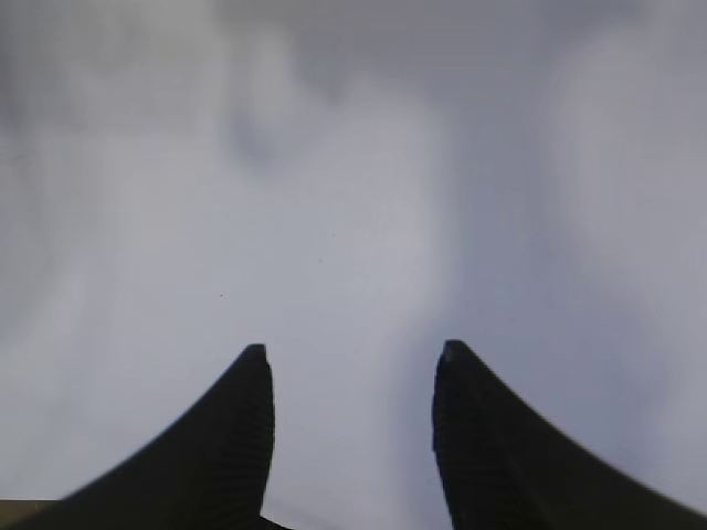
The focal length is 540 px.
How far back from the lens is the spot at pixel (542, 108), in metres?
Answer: Approx. 0.235 metres.
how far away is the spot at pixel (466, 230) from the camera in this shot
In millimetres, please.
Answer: Approx. 256 millimetres.
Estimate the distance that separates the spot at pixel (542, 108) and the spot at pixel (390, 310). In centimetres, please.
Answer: Approx. 11.8 centimetres.
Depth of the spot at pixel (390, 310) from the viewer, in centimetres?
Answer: Approx. 27.4 centimetres.
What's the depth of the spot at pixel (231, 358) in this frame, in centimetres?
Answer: Approx. 29.2 centimetres.
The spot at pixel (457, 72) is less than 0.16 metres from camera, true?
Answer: No.
